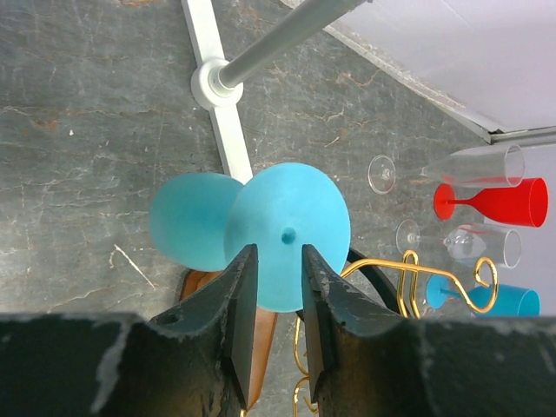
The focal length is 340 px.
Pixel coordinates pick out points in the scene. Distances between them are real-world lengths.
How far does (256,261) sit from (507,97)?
705 millimetres

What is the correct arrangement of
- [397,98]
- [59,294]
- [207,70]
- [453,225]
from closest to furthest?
[59,294] → [207,70] → [397,98] → [453,225]

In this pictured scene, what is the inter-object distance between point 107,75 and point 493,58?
544 mm

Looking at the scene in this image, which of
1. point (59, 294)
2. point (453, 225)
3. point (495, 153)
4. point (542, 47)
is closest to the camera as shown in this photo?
point (59, 294)

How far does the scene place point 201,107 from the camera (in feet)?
1.340

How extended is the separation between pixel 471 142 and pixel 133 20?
69.7 centimetres

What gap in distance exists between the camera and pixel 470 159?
435 millimetres

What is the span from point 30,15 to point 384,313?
0.408 metres

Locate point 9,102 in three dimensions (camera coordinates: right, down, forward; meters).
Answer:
(-0.252, -0.097, 0.309)

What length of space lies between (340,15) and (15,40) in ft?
0.976

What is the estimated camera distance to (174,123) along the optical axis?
0.391m

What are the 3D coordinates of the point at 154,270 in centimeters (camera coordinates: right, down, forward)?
(-14.6, 7.1, 38.2)

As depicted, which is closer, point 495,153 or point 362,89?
point 495,153

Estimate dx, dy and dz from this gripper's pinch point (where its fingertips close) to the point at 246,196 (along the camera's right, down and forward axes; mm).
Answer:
(-16, -25, 20)

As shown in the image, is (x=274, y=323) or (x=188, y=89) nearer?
(x=188, y=89)

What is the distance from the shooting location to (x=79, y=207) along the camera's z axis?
0.340 m

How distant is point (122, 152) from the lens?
362mm

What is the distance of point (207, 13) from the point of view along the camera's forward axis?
0.389 meters

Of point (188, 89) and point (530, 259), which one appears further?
point (530, 259)

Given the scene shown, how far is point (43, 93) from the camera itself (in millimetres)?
322

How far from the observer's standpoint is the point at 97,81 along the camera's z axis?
34.7cm

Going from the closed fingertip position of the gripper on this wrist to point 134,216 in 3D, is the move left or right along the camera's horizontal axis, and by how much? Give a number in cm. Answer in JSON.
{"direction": "left", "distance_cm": 16.1}

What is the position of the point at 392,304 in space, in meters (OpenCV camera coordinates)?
(0.075, 0.067, 0.234)

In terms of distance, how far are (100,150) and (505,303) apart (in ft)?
2.043

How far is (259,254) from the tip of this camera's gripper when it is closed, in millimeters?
19

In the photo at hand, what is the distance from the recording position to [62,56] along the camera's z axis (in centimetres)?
33.0

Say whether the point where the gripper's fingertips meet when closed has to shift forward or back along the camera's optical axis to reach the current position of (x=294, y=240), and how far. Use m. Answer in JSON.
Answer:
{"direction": "forward", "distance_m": 0.021}
